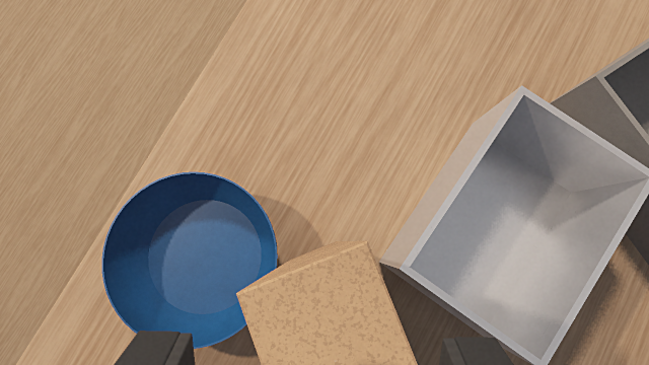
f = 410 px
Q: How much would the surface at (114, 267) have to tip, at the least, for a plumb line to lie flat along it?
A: 12 degrees
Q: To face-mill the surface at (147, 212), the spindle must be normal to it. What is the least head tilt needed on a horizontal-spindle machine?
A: 28 degrees
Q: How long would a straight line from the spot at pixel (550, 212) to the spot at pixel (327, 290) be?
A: 0.34 meters
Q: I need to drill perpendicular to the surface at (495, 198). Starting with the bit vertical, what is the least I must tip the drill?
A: 0 degrees
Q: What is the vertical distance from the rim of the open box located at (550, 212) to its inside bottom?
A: 0.09 meters
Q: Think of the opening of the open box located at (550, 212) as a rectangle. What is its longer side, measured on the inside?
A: 0.16 meters
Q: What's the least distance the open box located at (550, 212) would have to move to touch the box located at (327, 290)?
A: 0.03 meters
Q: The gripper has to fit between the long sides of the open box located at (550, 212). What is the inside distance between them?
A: 0.11 meters
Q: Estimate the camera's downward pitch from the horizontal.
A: 82 degrees
